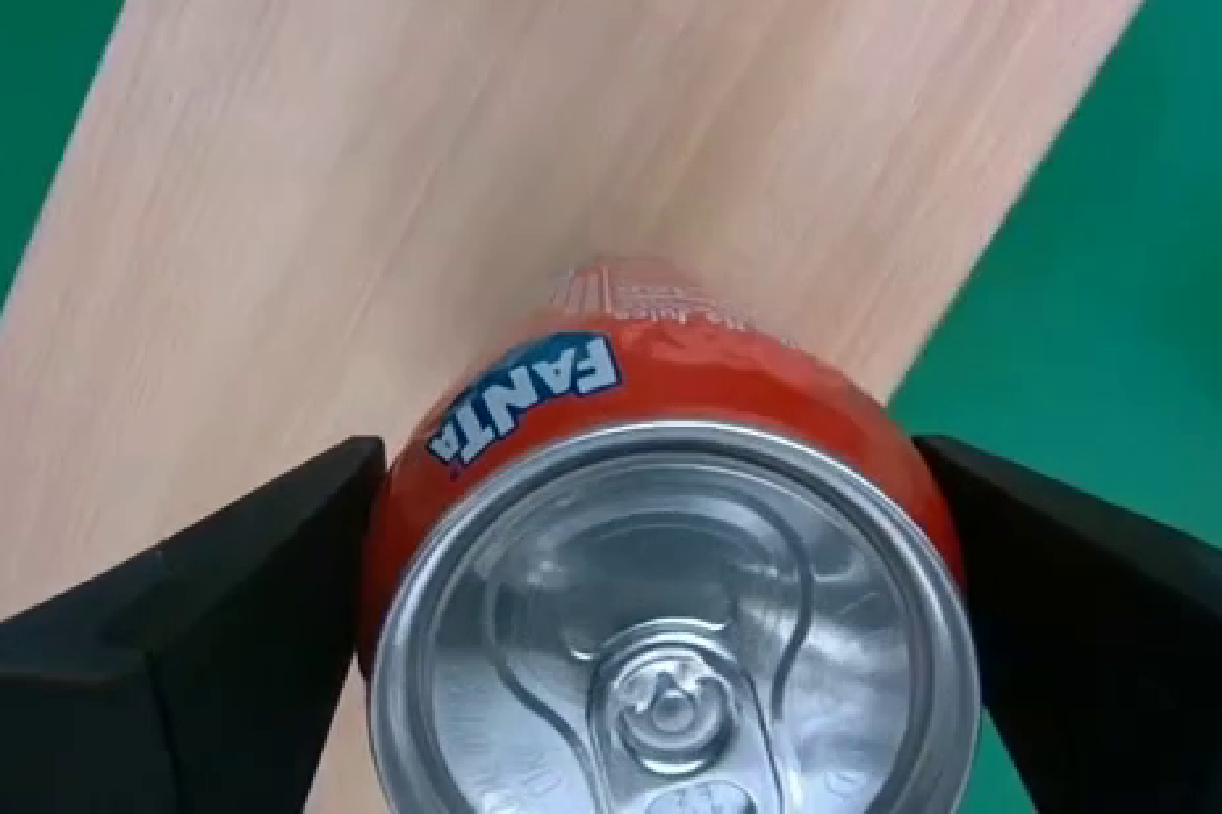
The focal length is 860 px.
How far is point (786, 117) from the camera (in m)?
0.185
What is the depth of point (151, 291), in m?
0.206
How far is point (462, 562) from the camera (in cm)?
7.6
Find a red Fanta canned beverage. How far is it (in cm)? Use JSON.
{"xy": [667, 617], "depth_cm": 7.7}
